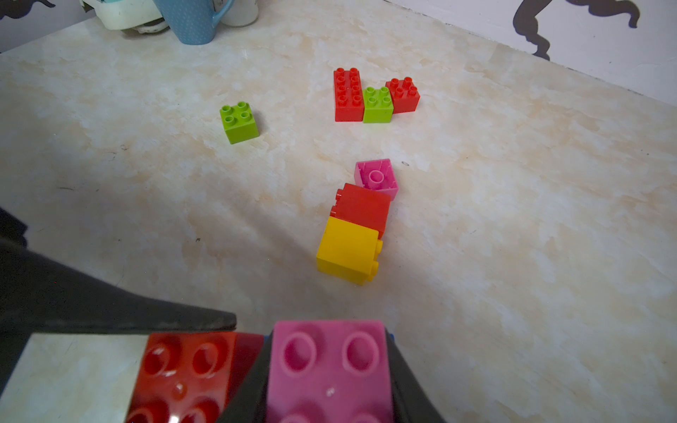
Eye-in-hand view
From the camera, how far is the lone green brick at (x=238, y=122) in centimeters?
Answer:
Around 24.4 cm.
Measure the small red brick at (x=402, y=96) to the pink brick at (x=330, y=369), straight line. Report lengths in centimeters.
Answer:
About 27.1 cm apart.
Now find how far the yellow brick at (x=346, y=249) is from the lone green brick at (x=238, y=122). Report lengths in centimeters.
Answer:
It comes to 16.8 cm.
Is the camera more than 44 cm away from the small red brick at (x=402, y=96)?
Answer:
No.
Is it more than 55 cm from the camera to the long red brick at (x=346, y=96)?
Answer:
No.
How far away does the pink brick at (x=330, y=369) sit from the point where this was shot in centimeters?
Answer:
Close to 6.5 cm.
